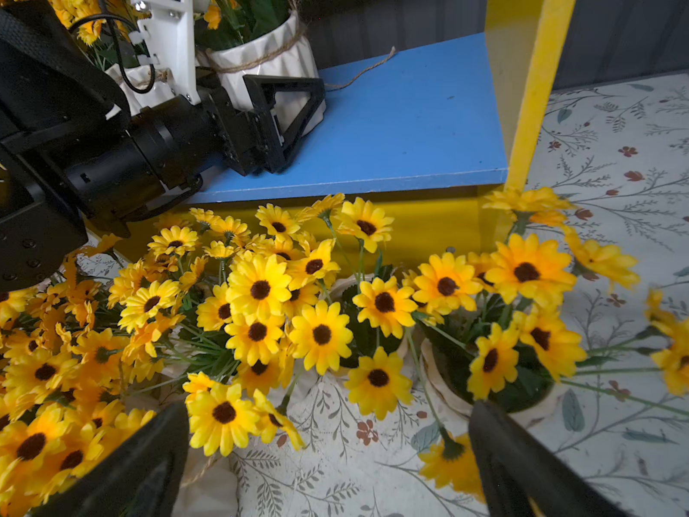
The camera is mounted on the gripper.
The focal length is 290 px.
Operator: Which way should I jog the tool to line it up with the white ribbed pot at (293,63), left or right? Reply in plain English.
Robot: Left, that's it.
Operator: Estimate the distance from the fingertips to the sunflower at (377,384). Reply in plain English.
Robot: Roughly 7.3 centimeters.
Operator: Do the fingers need to come up or go down in the wrist cam's view to aim at the white ribbed pot at (293,63)? Reply in plain English.
Robot: Up, in its own frame.
Operator: What forward advance puts the fingertips level with the blue board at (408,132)? Reply in plain English.
Robot: 19.6 centimeters or so.
